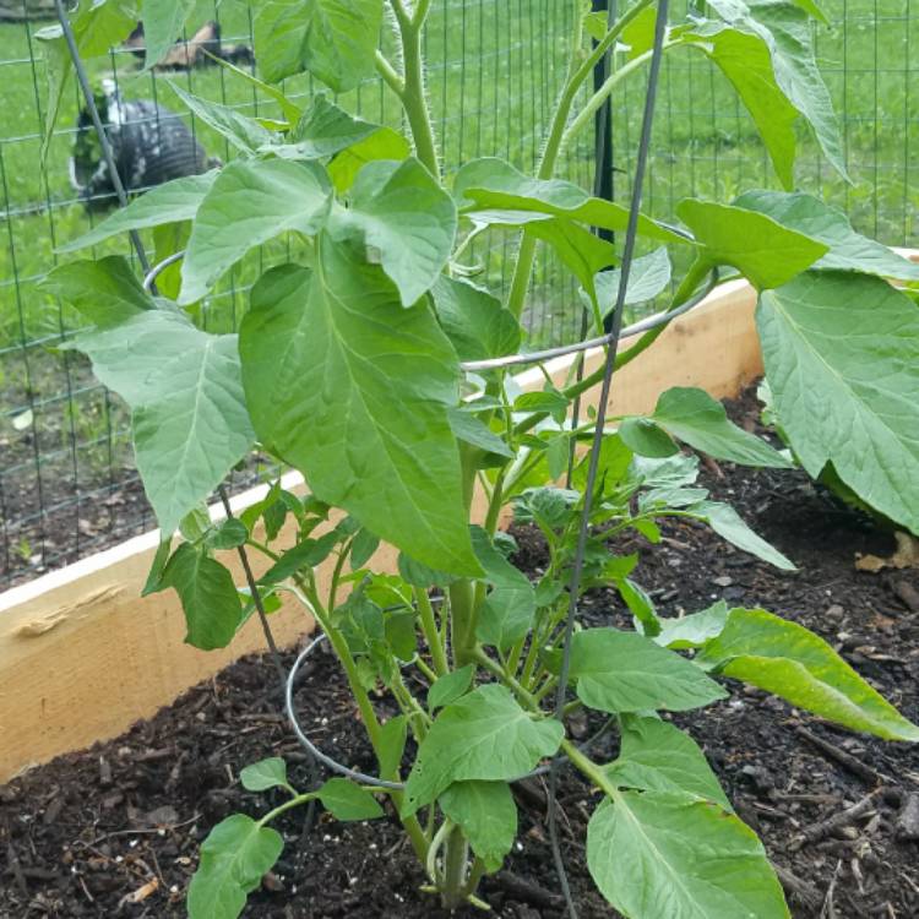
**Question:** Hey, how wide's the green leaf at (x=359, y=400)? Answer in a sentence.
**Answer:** My estimate is 81 mm.

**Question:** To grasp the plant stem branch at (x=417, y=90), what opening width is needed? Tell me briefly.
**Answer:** About 12 mm across.

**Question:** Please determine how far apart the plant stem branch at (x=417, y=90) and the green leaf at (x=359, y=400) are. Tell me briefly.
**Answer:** Roughly 204 mm.

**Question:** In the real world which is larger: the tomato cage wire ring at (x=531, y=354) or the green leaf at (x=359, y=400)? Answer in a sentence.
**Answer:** I'd go with the tomato cage wire ring.

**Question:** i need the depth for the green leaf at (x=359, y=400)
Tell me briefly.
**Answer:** Looks like 787 mm.

